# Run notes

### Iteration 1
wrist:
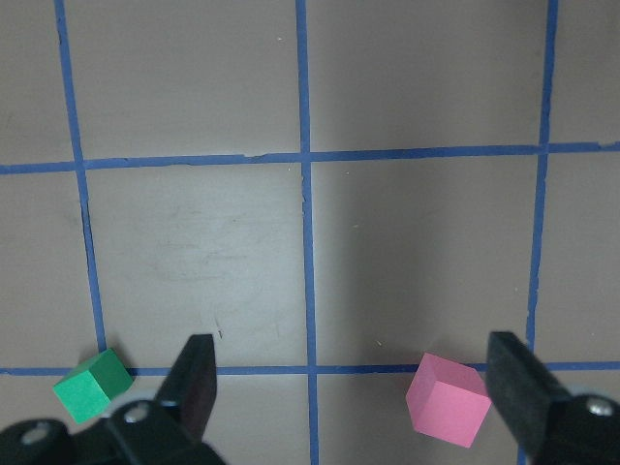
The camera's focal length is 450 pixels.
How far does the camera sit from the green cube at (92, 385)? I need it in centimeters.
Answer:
That's 46.8 centimetres.

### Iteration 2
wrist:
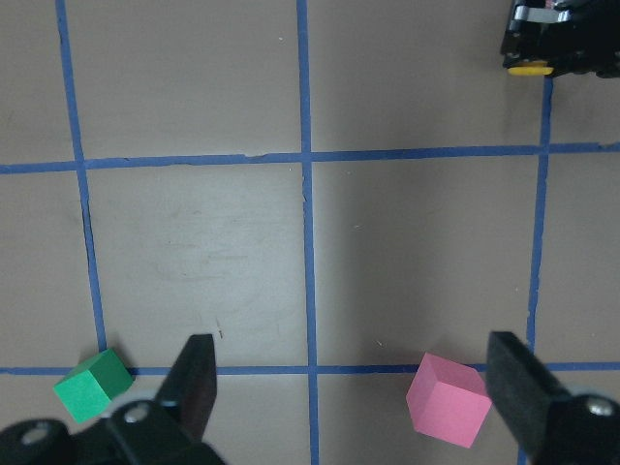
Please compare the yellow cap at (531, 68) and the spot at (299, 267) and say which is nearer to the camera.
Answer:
The yellow cap at (531, 68) is closest.
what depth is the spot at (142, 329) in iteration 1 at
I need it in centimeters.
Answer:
51.0 centimetres, roughly.
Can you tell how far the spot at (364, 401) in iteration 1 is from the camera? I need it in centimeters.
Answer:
It's 51.6 centimetres away.
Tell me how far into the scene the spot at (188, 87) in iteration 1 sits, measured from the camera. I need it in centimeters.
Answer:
Roughly 45.7 centimetres from the viewpoint.
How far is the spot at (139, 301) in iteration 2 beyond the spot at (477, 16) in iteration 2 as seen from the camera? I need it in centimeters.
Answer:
Roughly 7.0 centimetres.
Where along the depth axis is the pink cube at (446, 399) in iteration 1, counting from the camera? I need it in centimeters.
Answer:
It's roughly 44.4 centimetres from the lens.
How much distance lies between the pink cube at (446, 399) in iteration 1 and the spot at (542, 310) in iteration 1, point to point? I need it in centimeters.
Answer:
It's about 14.8 centimetres.
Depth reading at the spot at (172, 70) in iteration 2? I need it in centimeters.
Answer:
45.4 centimetres, roughly.
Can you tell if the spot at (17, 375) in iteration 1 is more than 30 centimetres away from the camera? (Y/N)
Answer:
Y.
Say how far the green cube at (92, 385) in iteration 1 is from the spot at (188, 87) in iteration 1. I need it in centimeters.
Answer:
About 32.1 centimetres, straight-line.
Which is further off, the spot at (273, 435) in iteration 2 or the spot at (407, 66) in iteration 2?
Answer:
Probably the spot at (273, 435) in iteration 2.
